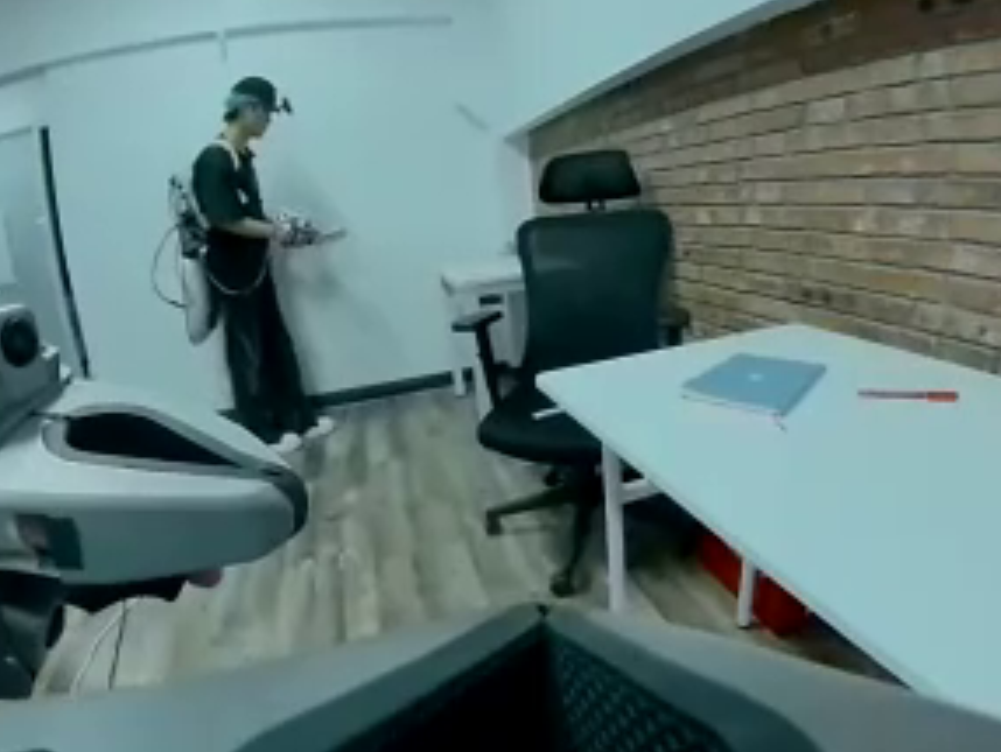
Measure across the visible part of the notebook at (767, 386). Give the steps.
True size ~ 15.6 cm
Opposite edges: (699, 376), (807, 392)
Size in the image = sqrt((807 - 699)**2 + (392 - 376)**2) = 109 px
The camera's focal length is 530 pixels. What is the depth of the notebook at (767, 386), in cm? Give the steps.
Distance from the camera = focal length * true size / size in the image = 530 * 15.6 / 109 = 75.9 cm
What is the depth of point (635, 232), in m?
1.693
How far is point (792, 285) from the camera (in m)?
1.230
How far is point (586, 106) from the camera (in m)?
2.130
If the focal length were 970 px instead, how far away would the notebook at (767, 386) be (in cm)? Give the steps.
Distance from the camera = focal length * true size / size in the image = 970 * 15.6 / 109 = 138.8 cm
